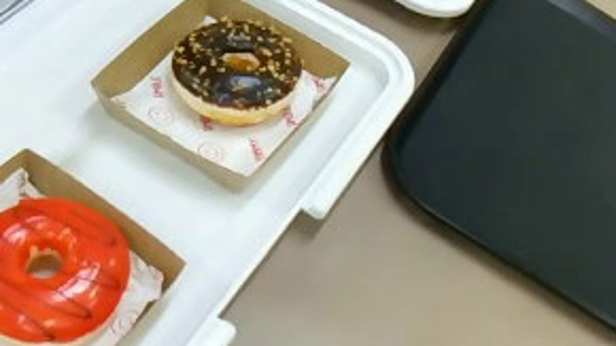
Does the chocolate donut at pixel (234,66) surpass 0.04 meters in width?
yes
distance from the black tray at pixel (555,139) to the chocolate donut at pixel (234,66)?
0.275 meters
